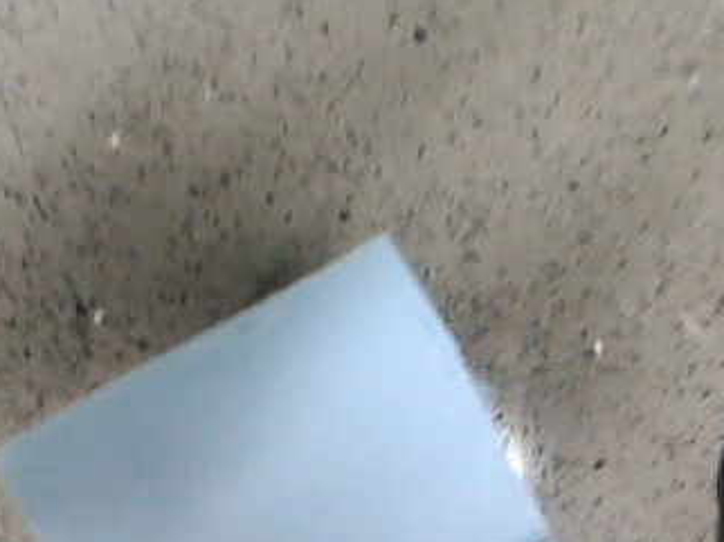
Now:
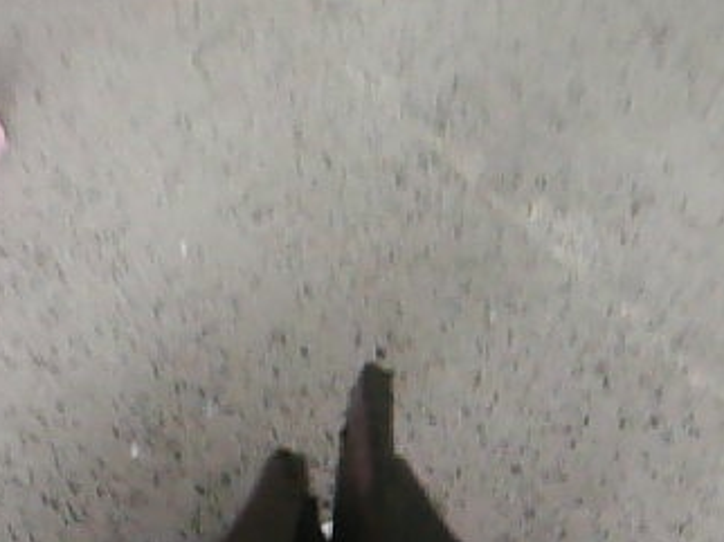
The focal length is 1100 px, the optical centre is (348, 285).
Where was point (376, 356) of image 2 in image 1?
[414, 38]
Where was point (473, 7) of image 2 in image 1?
out of view
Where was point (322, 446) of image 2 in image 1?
[342, 146]
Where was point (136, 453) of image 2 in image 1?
[116, 142]
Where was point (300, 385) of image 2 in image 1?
[318, 70]
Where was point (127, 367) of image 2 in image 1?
[104, 35]
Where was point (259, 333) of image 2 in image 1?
[270, 1]
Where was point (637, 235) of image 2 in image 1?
out of view
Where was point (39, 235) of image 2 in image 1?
out of view
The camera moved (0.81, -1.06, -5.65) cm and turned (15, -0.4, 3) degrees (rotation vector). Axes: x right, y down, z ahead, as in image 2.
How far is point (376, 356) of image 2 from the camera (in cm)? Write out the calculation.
In image 1: (414, 38)
Lens distortion: small
Corrected for the turn = (414, 38) rotated by (-15, 0.4, -3) degrees = (415, 327)
Disparity in x = 415 - 376 = 39 px
Pixels from centre = 415 - 348 = 67 px
Depth = (focal length * move right - pixels from centre * move ahead) / disparity = (1100 * 0.81 - 67 * (-5.65)) / 39 = (891 - (-378.55)) / 39 = 1269.55 / 39 = 32.6 cm
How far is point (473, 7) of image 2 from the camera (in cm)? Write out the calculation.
In image 1: out of view, so can't triangulate
Depth by eye: about 37.2 cm
